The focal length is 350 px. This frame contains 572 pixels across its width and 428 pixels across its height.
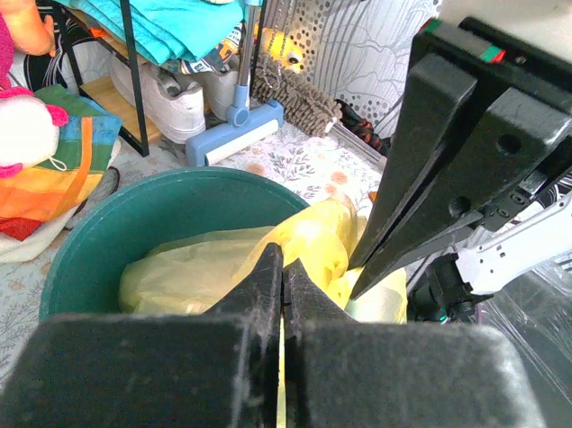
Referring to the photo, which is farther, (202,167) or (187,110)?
(187,110)

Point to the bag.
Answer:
(196, 271)

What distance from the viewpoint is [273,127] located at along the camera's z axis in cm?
75.9

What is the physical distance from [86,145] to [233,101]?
10.56 inches

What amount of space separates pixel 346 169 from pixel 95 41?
56.9cm

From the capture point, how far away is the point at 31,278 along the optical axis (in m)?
0.508

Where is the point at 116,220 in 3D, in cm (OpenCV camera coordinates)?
(-15.7, 0.6, 32.3)

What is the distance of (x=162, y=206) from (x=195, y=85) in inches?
13.49

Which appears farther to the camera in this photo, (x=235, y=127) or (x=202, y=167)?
(x=235, y=127)

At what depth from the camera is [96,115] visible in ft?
1.937

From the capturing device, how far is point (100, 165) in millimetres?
592

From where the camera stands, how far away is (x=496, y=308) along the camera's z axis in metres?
0.656

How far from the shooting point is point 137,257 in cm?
37.5

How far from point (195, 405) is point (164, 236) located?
373 millimetres

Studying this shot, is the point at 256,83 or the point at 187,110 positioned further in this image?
the point at 256,83

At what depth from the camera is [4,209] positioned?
0.503 m

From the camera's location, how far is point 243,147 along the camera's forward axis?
2.372ft

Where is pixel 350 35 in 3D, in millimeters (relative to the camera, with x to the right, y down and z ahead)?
(147, -405, 792)
